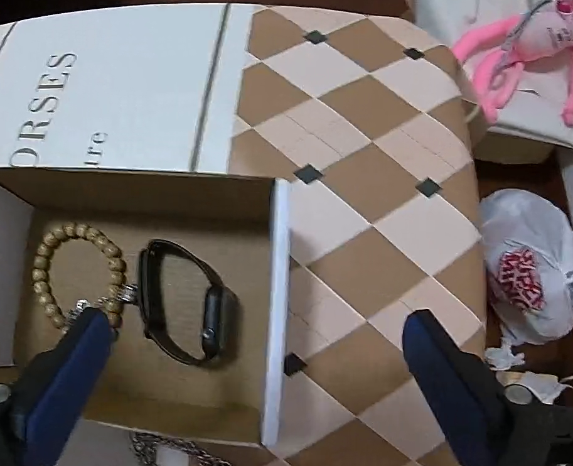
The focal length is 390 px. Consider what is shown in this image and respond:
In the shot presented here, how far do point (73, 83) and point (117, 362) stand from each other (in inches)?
8.59

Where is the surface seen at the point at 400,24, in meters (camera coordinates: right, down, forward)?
(0.104, -0.180, 0.293)

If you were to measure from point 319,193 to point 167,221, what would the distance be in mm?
99

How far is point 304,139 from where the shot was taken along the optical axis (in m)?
0.259

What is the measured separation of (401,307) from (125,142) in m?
0.216

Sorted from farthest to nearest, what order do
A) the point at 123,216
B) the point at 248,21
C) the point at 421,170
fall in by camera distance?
the point at 248,21, the point at 421,170, the point at 123,216

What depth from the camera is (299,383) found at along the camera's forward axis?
21.9 cm

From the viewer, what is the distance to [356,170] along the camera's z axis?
25.5 centimetres

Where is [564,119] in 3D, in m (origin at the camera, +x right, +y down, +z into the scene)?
(0.535, -0.201, 0.573)

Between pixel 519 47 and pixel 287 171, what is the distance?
2.058 ft

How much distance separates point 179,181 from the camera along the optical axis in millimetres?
180

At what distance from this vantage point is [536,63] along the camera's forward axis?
596 millimetres

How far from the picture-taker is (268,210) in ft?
0.697

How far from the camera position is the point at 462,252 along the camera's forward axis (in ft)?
0.800

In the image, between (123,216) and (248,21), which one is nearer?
(123,216)

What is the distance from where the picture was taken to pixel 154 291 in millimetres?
219

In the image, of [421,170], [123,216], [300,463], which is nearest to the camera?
[300,463]

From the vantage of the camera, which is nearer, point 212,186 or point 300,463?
point 212,186

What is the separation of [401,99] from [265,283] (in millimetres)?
169

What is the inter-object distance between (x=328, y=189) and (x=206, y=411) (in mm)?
155

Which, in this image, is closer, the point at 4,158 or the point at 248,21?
the point at 4,158

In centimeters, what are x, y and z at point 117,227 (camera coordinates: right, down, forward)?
(-10.8, -0.3, 23.2)

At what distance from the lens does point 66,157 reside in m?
0.246
